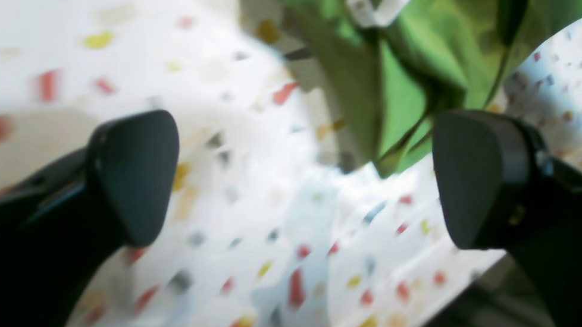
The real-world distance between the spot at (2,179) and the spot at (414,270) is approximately 21 centimetres.
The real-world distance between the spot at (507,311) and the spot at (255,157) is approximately 25 centimetres.
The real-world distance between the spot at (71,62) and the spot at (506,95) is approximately 28 centimetres.
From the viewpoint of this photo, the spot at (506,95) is 24 centimetres away.
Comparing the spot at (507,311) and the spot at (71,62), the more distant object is the spot at (507,311).
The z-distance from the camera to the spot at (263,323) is 17 centimetres.
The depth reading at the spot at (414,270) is 21 centimetres.
